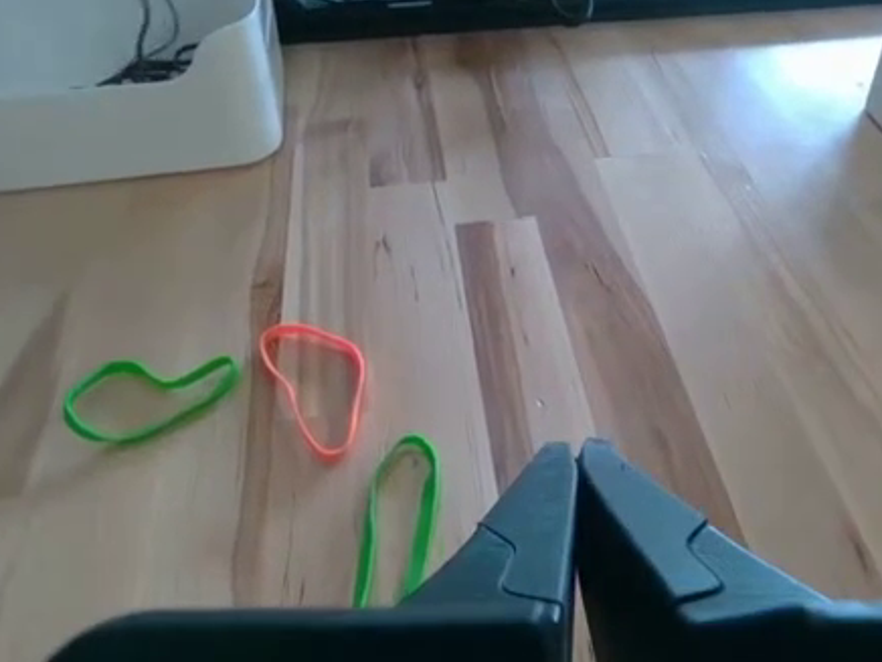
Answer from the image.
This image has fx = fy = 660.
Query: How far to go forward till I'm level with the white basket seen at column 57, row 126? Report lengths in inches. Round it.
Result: 10 in
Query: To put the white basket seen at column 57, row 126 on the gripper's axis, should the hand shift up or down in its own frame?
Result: Up
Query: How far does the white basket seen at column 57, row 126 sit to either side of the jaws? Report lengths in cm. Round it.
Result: Left by 25 cm
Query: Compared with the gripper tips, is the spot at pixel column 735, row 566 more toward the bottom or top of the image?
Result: Bottom
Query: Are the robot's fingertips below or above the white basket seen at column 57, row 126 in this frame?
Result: Below
